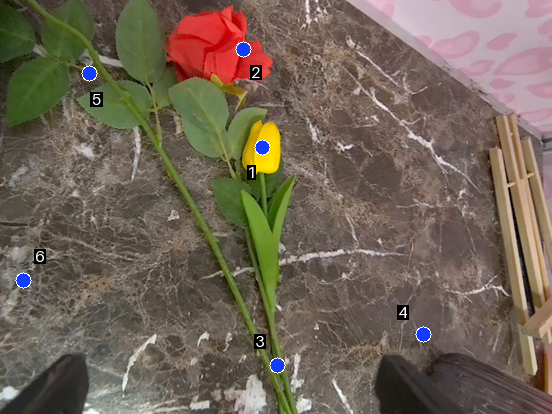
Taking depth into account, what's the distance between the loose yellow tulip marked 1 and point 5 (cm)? Just about 14.9 centimeters.
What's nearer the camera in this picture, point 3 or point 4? Point 3 is in front.
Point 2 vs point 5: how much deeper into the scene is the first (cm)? 3.9 centimeters, approximately.
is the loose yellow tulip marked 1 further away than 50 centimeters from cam no
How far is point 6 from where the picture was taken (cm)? Close to 19.3 centimeters.
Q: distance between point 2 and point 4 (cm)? Just about 40.4 centimeters.
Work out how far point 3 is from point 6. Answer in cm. Somewhere around 22.7 centimeters.
